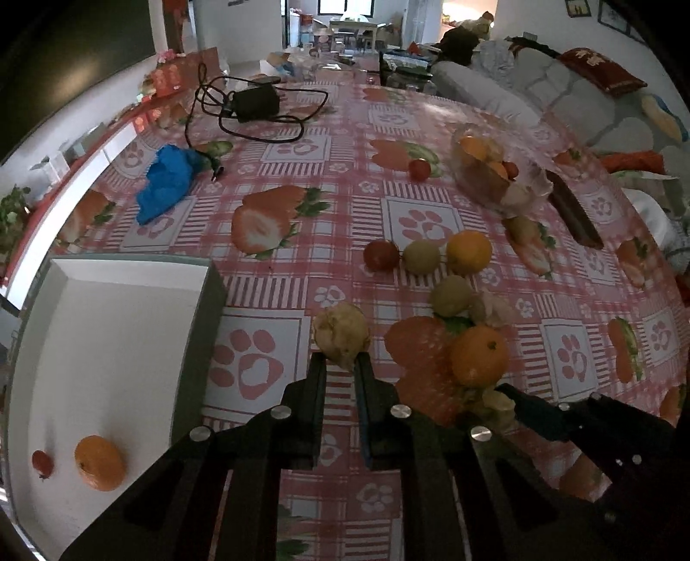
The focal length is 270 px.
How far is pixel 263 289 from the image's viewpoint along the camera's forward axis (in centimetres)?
17.1

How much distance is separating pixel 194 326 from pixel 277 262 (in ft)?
0.261

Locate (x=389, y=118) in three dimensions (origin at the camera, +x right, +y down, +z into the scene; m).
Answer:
(0.077, -0.266, 0.332)

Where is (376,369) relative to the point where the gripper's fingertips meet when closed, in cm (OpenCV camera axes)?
(2.2, 0.8, 1.6)

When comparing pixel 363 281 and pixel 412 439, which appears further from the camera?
pixel 363 281

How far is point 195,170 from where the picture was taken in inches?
9.18

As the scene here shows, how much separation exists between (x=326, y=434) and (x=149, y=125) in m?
0.452

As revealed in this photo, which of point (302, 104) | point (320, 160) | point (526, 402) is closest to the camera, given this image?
point (526, 402)

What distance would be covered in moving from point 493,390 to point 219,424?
0.525 ft

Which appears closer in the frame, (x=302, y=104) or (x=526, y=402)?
(x=526, y=402)

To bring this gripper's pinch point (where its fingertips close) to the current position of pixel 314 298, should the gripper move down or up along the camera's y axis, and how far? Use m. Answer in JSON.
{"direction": "up", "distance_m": 0.032}

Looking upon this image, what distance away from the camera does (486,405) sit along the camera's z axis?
0.123 metres

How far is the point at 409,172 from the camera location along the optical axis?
0.249 meters

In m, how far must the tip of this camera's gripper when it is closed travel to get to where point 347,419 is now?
0.033

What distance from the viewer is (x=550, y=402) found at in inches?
5.22

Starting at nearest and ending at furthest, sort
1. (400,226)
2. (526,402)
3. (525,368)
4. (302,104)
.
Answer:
1. (526,402)
2. (525,368)
3. (400,226)
4. (302,104)

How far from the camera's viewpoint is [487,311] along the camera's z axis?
0.145 metres

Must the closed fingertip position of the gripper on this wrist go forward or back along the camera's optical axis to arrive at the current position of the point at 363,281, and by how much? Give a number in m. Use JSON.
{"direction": "forward", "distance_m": 0.047}

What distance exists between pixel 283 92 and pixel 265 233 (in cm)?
38.5

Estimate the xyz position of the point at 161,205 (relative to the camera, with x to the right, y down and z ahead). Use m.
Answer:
(-0.172, -0.086, 0.205)

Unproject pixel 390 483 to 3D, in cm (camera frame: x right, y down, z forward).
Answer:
(2.7, 10.1, 11.3)

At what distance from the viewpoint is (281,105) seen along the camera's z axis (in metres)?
0.353

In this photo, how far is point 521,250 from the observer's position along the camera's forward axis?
8.06 inches

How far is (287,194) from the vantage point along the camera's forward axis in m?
0.221

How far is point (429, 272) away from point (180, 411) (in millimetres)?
170

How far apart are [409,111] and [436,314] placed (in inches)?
14.86
